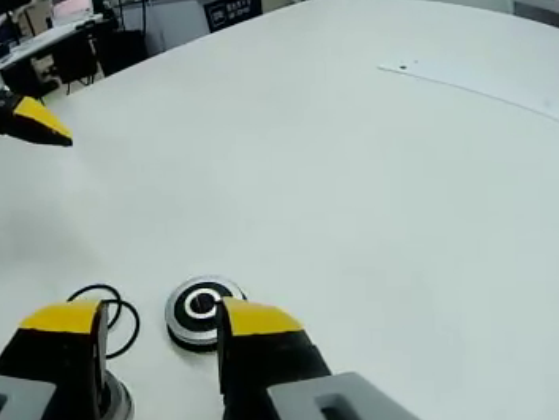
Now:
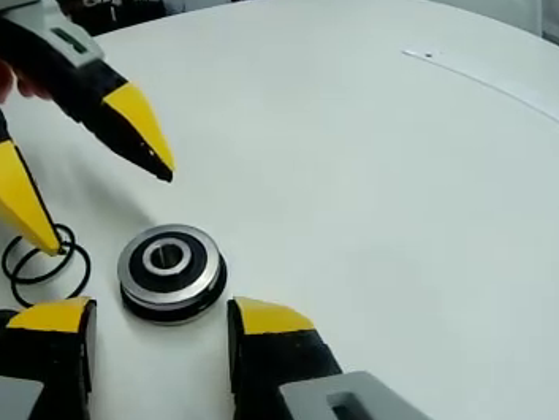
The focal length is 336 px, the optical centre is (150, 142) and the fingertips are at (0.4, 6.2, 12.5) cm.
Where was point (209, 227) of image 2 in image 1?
[229, 270]
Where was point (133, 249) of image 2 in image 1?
[176, 299]
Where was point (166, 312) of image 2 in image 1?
[205, 345]
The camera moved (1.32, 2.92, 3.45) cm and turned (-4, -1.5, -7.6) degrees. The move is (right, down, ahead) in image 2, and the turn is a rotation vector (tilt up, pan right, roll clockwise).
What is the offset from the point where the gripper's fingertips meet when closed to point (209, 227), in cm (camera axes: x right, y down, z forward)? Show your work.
In image 1: (229, 270)
Lens distortion: too large to triangulate
Estimated depth ≈ 16.4 cm
Right of the camera ≈ 3.0 cm
Down from the camera ≈ 4.3 cm
From the fingertips = (right, down, depth) − fingertips = (3.0, 4.3, 16.4) − (0.4, 6.2, 12.5) = (2.6, -1.9, 3.9) cm
Between the fingers? no
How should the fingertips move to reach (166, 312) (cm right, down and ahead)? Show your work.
In image 1: (205, 345)
Lens distortion: too large to triangulate
Estimated depth ≈ 11.6 cm
Right of the camera ≈ 0.6 cm
Down from the camera ≈ 6.5 cm
From the fingertips = (right, down, depth) − fingertips = (0.6, 6.5, 11.6) − (0.4, 6.2, 12.5) = (0.2, 0.3, -0.9) cm
Between the fingers? yes
